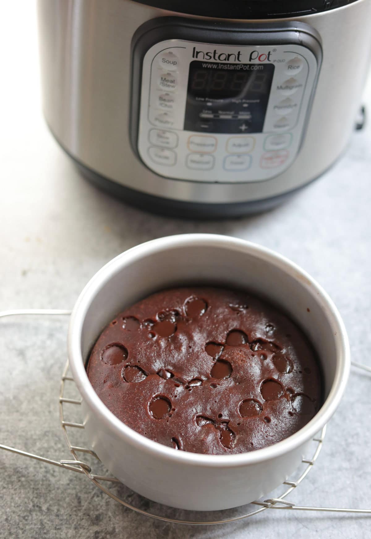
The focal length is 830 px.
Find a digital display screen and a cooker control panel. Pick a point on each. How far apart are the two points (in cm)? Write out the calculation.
Digital display screen: at (227, 97), depth ≈ 71.1 cm
Cooker control panel: at (223, 108), depth ≈ 71.9 cm
Offset across the image ≈ 0.8 cm
Depth offset = 71.9 − 71.1 = 0.8 cm
Distance = √(offset across the image² + depth offset²) = √(0.8² + 0.8²) = 1.1 cm
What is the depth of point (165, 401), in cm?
62.7
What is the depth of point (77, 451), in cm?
66.1
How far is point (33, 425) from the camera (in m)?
0.69
